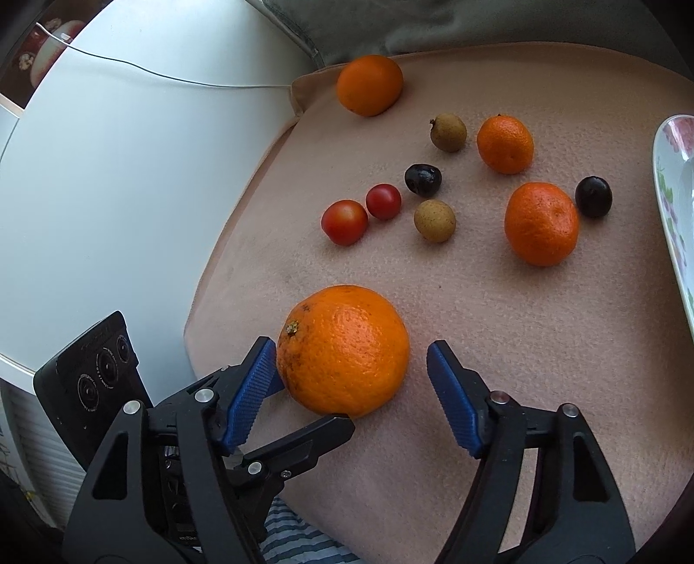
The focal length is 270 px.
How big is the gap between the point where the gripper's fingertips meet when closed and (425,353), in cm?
3.9

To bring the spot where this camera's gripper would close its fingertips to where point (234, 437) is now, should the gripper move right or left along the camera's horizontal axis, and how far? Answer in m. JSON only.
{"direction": "left", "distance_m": 0.035}

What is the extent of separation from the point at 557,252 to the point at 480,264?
0.05 metres

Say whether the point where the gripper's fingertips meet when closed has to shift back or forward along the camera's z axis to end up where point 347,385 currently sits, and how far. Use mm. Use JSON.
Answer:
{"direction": "back", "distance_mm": 22}

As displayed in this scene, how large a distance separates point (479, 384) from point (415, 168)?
13.7 cm

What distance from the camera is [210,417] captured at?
0.07 metres

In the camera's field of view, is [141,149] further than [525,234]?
Yes

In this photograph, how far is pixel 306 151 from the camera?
0.29m

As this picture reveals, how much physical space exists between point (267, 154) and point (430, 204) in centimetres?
28.4

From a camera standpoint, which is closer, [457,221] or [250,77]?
[457,221]

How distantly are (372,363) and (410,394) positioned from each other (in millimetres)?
37

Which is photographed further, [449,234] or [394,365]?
[449,234]

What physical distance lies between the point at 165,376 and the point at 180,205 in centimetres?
25.4

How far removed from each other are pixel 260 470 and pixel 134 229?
0.31m

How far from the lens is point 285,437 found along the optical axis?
10.1cm

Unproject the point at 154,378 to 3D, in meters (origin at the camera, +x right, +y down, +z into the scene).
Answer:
(-0.294, 0.158, 0.303)

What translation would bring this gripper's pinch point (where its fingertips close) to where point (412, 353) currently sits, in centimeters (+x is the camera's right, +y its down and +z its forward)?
(3.3, 0.6, 0.6)

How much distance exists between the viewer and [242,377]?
85 millimetres

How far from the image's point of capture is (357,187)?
0.21 metres

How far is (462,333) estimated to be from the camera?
0.12 meters

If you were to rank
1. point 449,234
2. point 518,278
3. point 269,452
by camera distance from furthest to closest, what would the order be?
point 449,234 → point 518,278 → point 269,452

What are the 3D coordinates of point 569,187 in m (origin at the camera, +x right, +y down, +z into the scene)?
(0.128, -0.050, 0.109)

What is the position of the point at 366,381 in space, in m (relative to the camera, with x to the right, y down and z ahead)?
(0.008, 0.046, 0.108)

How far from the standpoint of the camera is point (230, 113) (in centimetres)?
28.5

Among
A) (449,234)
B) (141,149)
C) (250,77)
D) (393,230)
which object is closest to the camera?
(449,234)

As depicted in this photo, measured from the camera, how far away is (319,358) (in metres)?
0.11

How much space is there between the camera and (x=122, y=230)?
0.23m
